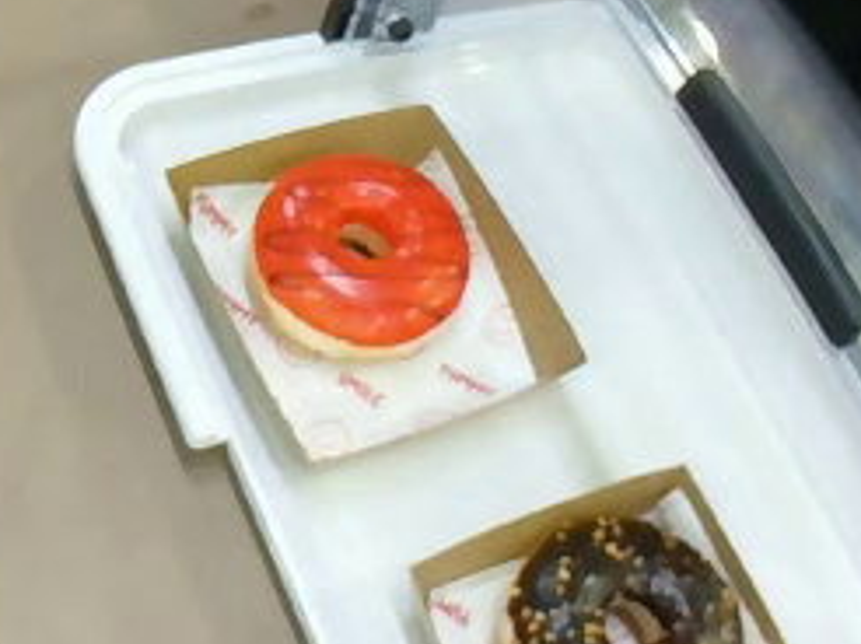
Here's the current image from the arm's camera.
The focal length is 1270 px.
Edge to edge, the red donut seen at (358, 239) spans 3.4 inches.
